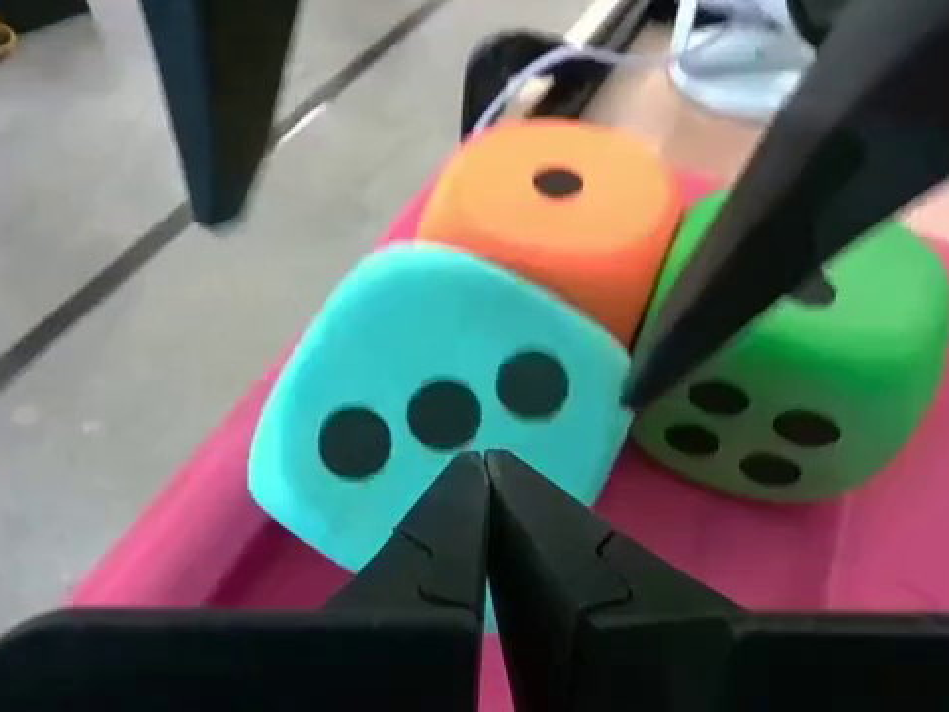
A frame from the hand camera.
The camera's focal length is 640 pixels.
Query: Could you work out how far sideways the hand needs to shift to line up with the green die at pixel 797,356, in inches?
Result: right 3.6
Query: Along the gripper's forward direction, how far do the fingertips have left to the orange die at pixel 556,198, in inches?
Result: 4.6
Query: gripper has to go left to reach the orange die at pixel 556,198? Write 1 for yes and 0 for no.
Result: 0
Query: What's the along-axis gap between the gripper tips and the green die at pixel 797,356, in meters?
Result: 0.068
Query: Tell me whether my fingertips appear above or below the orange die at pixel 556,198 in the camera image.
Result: below
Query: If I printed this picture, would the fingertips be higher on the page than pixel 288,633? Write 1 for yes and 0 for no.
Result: 1
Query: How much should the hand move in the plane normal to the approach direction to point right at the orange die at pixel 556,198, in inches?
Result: right 1.2, up 1.4
